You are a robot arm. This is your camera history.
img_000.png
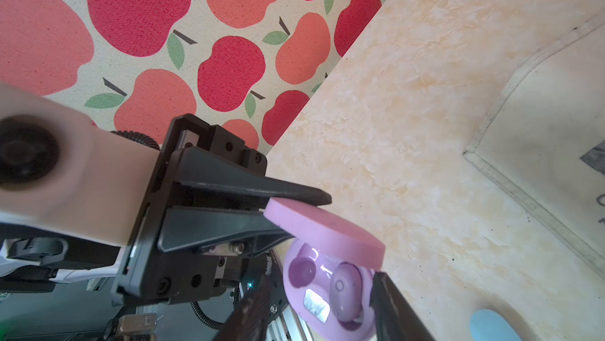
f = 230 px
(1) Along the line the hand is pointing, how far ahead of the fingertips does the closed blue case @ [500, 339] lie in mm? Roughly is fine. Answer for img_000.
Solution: About 75 millimeters.
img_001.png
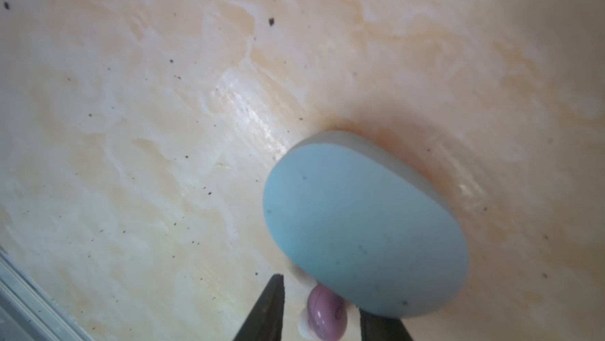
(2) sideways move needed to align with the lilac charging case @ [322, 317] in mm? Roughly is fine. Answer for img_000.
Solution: Right 1 millimeter.
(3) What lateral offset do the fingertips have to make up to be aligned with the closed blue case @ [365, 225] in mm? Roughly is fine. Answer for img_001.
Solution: Right 12 millimeters.
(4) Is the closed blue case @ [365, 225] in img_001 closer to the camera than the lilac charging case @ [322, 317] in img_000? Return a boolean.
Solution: True
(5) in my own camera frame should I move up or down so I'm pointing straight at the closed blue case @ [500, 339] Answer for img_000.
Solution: Down.
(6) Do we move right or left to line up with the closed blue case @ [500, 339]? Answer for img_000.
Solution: Right.
